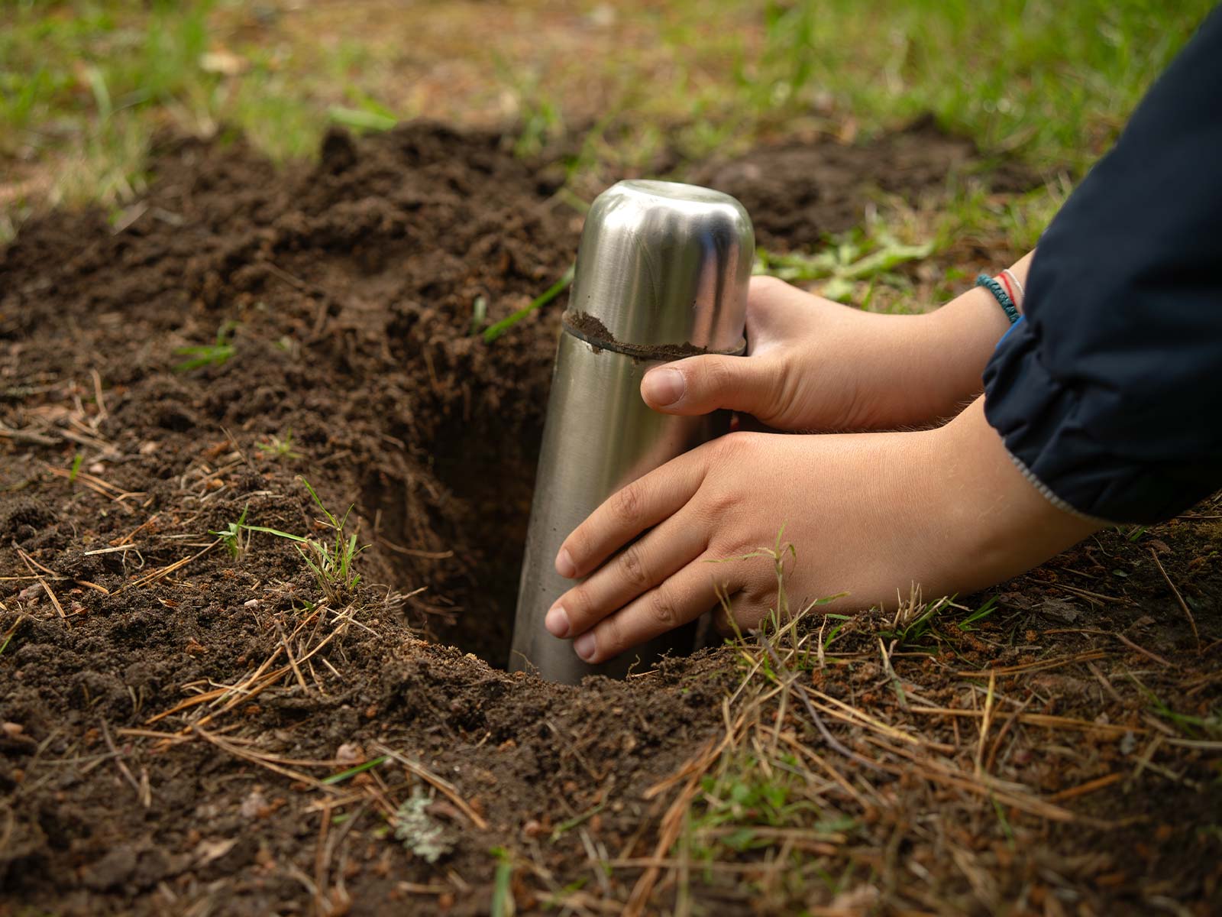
closer to camera: the spot at <1078, 331> or the thermos cap?
(A) the thermos cap (B) the spot at <1078, 331>
(B) the spot at <1078, 331>
What's the spatial distance between the metal cylinder seen at <602, 368> and the thermos cap seen at <664, 267>?
(A) 54 millimetres (B) 113 millimetres
(A) 54 millimetres
What's the depth of the metal cylinder in this frame?
(A) 1034 millimetres (B) 562 millimetres
(B) 562 millimetres
How far are the spot at <447, 726> and the spot at <1078, 331> from each other?
(A) 264 millimetres (B) 139 millimetres
(A) 264 millimetres
Does the gap between the lens and the spot at <134, 597> exceed 710 millimetres?
(A) Yes (B) No
(B) No
What's the camera depth reading for the spot at <447, 726>?
(A) 908 millimetres (B) 501 millimetres
(B) 501 millimetres
Estimate, in the real 3D scene, the distance from the spot at <1120, 581> to the spot at <134, 597>.
(A) 395 millimetres (B) 837 millimetres
(A) 395 millimetres
